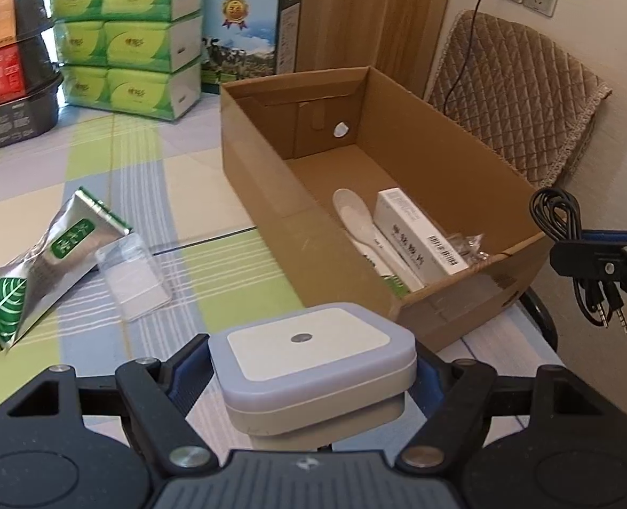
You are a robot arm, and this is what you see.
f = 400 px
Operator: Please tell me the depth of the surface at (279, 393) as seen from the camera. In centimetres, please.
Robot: Around 9.9 centimetres.
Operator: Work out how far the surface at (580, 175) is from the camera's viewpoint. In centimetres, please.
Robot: Close to 70.6 centimetres.
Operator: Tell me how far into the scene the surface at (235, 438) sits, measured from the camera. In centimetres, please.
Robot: Maybe 28.4 centimetres.
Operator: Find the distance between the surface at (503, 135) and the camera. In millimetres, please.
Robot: Depth: 780 millimetres.
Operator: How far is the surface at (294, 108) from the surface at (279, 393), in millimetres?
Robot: They're about 443 millimetres apart.
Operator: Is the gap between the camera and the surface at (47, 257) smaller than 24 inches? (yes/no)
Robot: Yes
